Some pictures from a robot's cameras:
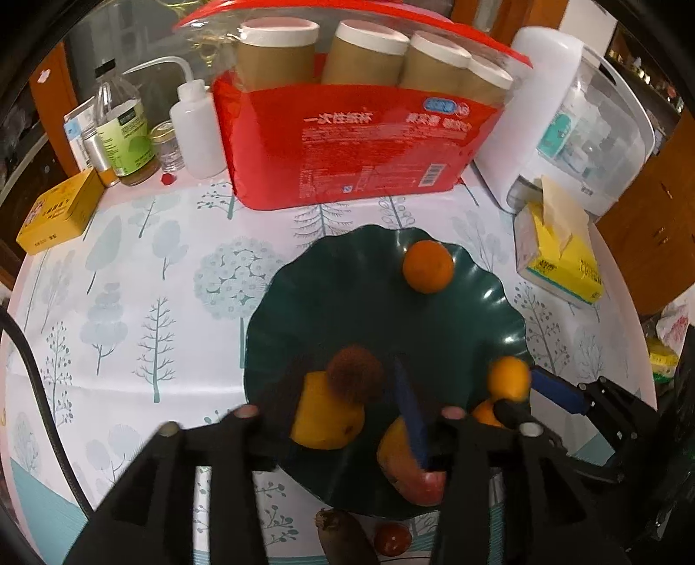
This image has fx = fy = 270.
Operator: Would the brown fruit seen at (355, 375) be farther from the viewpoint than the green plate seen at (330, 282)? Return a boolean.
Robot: False
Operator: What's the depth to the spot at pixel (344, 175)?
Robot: ~0.240 meters.
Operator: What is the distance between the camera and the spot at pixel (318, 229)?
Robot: ~0.262 meters.
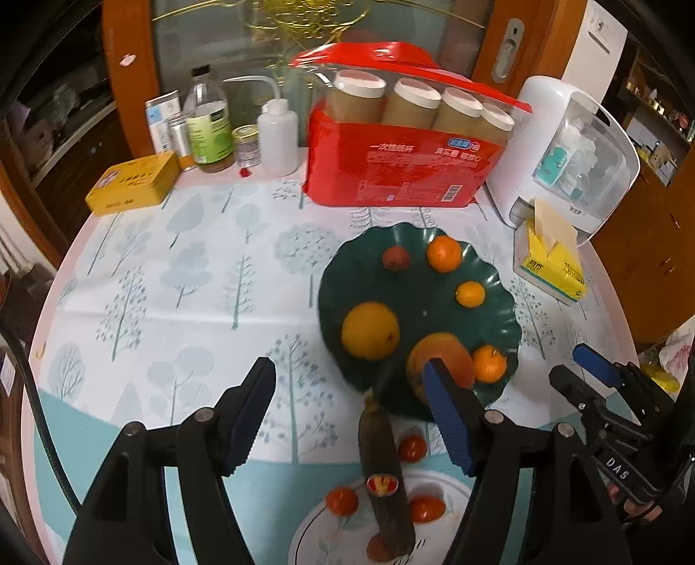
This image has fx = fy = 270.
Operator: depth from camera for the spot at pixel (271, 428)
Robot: ~0.216 meters.
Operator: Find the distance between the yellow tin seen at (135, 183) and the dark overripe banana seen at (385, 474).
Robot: ~0.511 meters.
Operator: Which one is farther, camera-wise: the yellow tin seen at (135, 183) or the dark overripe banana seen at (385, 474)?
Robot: The yellow tin.
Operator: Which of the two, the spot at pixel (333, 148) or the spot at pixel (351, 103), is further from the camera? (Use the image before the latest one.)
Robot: The spot at pixel (333, 148).
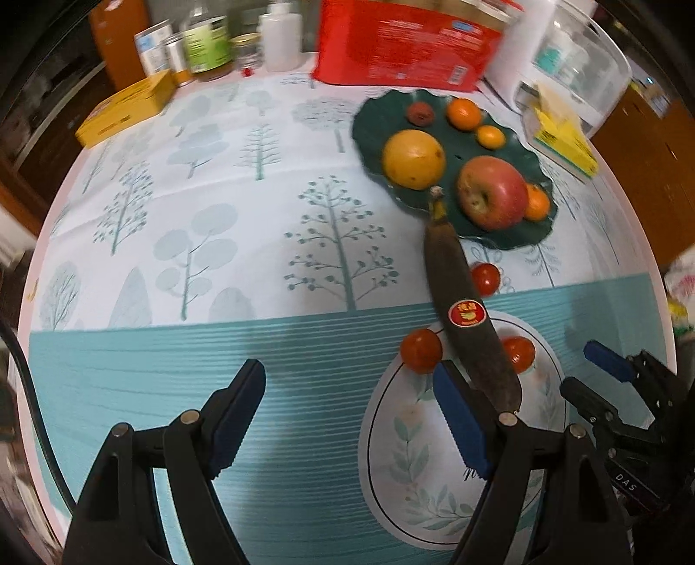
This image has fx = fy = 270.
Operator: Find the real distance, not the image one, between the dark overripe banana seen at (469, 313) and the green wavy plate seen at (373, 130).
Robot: ~0.200 meters.
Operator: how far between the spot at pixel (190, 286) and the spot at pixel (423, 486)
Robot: ~0.228 meters.
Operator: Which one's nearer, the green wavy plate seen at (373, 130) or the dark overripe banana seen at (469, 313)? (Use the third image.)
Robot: The dark overripe banana.
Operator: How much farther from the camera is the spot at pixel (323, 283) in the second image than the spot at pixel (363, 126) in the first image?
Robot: 0.085 meters.
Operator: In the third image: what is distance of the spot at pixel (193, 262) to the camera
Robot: ~0.189 meters.
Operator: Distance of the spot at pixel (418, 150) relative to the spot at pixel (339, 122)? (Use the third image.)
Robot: ~0.128 meters.
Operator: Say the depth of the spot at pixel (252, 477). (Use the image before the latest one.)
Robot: ~0.189 meters.
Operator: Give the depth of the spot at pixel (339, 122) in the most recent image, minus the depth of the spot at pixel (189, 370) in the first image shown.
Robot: 0.075 meters.
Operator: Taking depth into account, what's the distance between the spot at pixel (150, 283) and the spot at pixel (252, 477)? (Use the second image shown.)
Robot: ~0.255 meters.
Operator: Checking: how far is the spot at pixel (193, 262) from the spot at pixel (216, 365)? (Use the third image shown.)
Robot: ~0.086 meters.
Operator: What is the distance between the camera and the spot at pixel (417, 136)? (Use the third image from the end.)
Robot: ~0.210 meters.
